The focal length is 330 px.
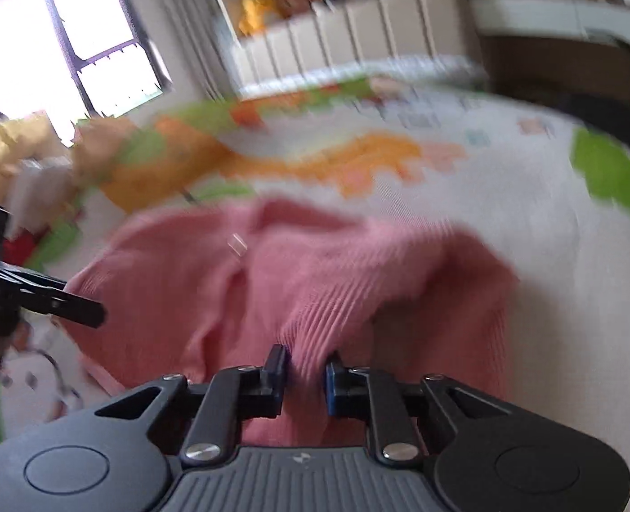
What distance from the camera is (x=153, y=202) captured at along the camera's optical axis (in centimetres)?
49.9

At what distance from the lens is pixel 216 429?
0.06 metres

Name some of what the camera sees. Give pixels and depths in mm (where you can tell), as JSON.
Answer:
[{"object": "bright window", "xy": [64, 46]}, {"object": "yellow plush toy", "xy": [260, 10], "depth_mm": 1786}, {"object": "small pale button", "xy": [236, 242]}]

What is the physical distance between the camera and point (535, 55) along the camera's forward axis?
112.5 centimetres

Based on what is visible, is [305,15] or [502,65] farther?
[305,15]

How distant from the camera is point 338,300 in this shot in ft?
0.37

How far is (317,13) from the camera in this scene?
56.90 inches

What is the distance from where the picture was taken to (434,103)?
1.865ft

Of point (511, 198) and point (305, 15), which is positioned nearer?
point (511, 198)

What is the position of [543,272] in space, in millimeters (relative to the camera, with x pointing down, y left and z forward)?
(9, -162, 199)

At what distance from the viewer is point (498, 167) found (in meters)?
0.33

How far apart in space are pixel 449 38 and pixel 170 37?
234.9cm

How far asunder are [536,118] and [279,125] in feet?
1.50

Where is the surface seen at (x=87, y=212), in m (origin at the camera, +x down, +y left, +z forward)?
(-0.083, 0.391, 0.486)

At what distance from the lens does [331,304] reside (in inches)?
4.46

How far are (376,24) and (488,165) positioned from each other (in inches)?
51.06

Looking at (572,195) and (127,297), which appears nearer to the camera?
(127,297)

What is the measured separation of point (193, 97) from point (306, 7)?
1266 mm
